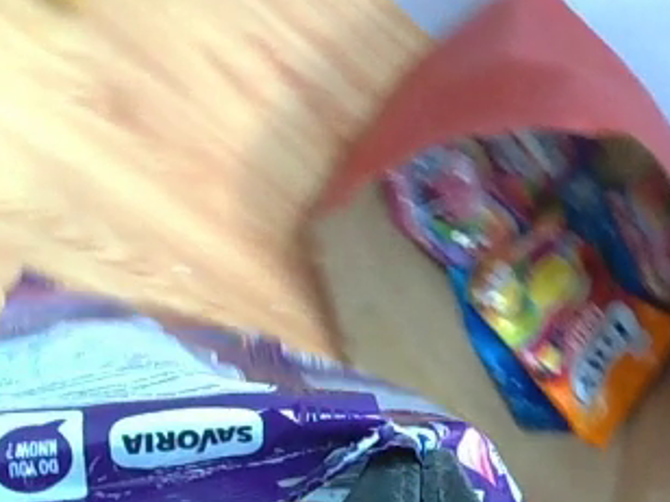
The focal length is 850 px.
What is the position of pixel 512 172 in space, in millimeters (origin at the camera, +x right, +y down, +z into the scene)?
(129, -56, 620)

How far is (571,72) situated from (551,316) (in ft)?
0.601

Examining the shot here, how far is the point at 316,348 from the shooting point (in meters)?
0.522

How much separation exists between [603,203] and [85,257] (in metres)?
0.376

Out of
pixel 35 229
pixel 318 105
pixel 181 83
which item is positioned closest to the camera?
pixel 35 229

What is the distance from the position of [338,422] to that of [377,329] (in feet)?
1.367

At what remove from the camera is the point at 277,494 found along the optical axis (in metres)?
0.136

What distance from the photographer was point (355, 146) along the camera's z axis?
22.47 inches

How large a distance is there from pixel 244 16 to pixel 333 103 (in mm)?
79

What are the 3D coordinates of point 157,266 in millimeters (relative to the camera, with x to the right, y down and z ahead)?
(-96, 9, 479)

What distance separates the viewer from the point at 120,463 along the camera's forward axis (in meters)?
0.132

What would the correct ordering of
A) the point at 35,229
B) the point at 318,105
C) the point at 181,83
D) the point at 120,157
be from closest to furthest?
1. the point at 35,229
2. the point at 120,157
3. the point at 181,83
4. the point at 318,105

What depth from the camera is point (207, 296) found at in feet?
1.610

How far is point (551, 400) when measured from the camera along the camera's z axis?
60.8 cm

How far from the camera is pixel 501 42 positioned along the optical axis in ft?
1.762

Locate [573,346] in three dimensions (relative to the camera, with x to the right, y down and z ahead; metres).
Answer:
(0.177, 0.070, 0.615)

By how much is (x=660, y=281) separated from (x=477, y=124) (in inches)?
9.98

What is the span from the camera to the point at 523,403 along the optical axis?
0.599 meters

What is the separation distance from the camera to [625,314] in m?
0.633

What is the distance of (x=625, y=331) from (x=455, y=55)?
0.245 meters

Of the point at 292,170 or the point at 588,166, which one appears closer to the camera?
the point at 292,170

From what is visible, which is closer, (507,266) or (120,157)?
(120,157)

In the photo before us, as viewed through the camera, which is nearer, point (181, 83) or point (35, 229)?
point (35, 229)
